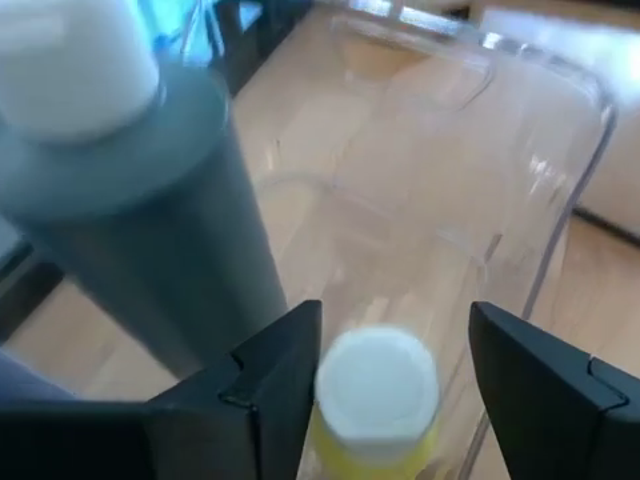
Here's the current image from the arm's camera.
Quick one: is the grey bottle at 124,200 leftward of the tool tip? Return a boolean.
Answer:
True
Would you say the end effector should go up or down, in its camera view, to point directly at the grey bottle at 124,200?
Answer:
Up, in its own frame.
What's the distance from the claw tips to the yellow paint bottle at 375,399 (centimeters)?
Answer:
Around 2.7 centimetres, I'd say.
